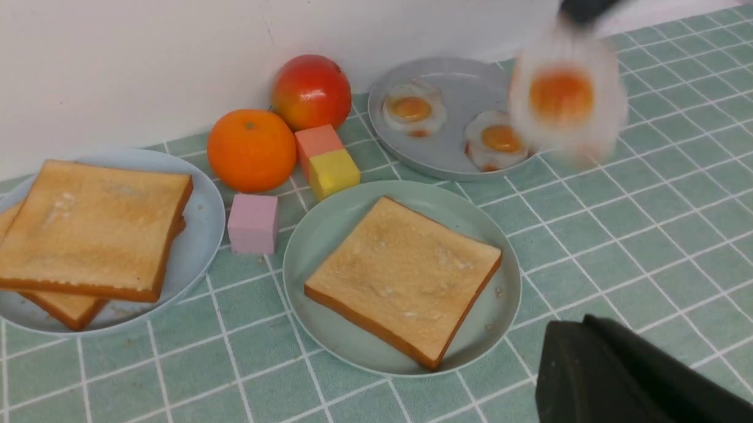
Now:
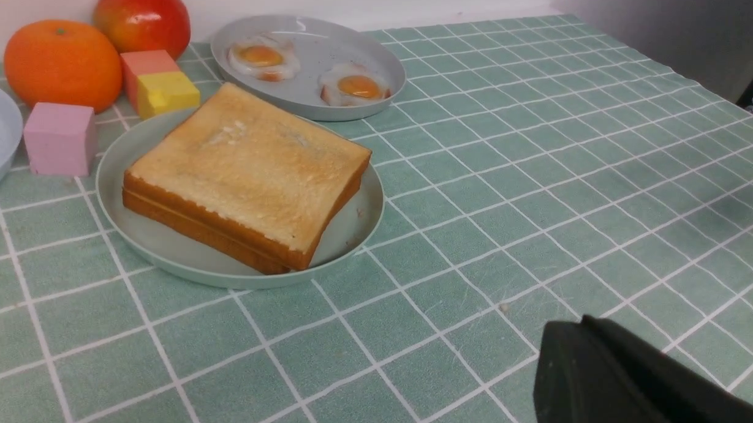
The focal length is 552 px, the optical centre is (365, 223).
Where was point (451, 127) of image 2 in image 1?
[595, 180]
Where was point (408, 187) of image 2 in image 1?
[545, 258]
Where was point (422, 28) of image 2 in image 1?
hidden
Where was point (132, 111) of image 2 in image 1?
[304, 182]
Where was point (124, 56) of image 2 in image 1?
[297, 135]
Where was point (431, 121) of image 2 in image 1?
[574, 174]
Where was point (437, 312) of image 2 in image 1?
hidden
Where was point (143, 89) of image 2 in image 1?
[314, 171]
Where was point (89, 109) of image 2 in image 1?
[275, 199]
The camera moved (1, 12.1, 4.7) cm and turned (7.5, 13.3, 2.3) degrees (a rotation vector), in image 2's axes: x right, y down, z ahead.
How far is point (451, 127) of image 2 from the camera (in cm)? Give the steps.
Same point in image 1: (595, 180)
Lens distortion: small
Without the rotation = (595, 180) rotated by (-7.5, -13.3, -2.3) degrees = (455, 247)
Parallax in y = 247 - 127 = 120 px
Pixels from centre = 247 - 223 = 24 px
Depth = (focal length * move down - pixels from centre * move ahead) / parallax = (552 * 12.1 - 24 * 4.7) / 120 = (6679.2 - 112.8) / 120 = 6566.4 / 120 = 54.7 cm
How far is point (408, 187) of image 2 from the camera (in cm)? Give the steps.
Same point in image 1: (545, 258)
Lens distortion: small
Without the rotation = (545, 258) rotated by (-7.5, -13.3, -2.3) degrees = (415, 324)
Parallax in y = 324 - 187 = 137 px
Pixels from centre = 324 - 223 = 101 px
Depth = (focal length * move down - pixels from centre * move ahead) / parallax = (552 * 12.1 - 101 * 4.7) / 137 = (6679.2 - 474.7) / 137 = 6204.5 / 137 = 45.3 cm
